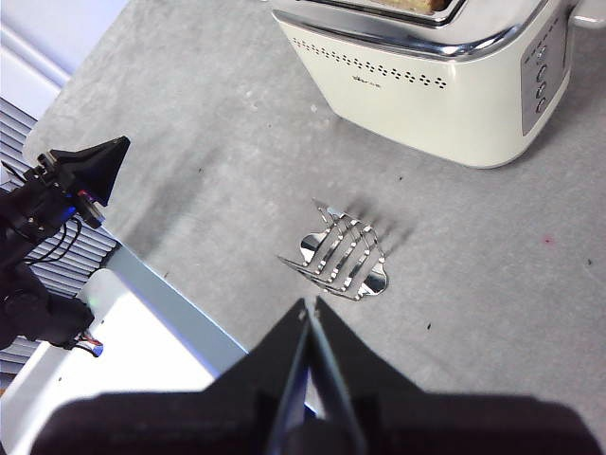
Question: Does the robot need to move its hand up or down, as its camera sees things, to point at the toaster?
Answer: Up

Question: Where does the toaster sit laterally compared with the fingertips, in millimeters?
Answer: Right 110 mm

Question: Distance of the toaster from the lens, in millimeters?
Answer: 312 mm

